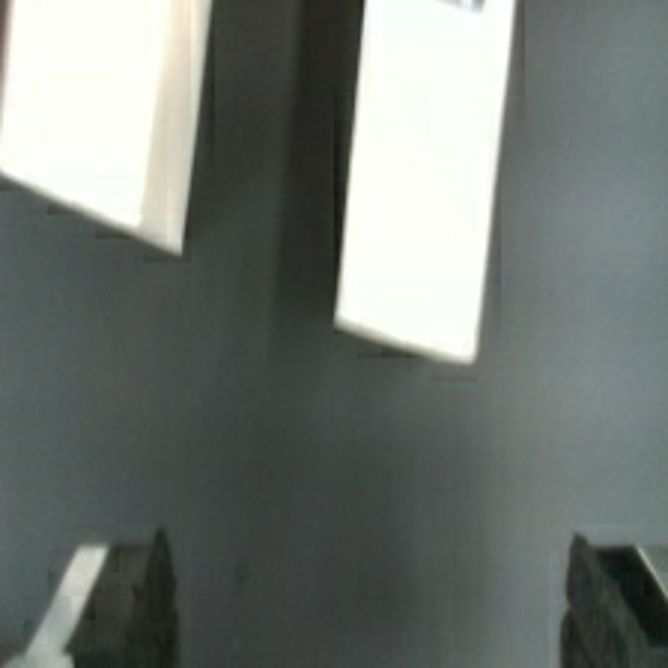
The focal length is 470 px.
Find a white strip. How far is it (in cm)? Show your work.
Location: (433, 73)
Edges: (354, 166), (493, 181)
Apparent span = sqrt((493 - 354)^2 + (181 - 166)^2) = 140 px
True span: about 3.0 cm
Distance = focal length * true span / apparent span = 470 * 3.0 / 140 = 10.1 cm
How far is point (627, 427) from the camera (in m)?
0.134
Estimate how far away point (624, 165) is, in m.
0.135
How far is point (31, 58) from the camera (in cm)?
9.9
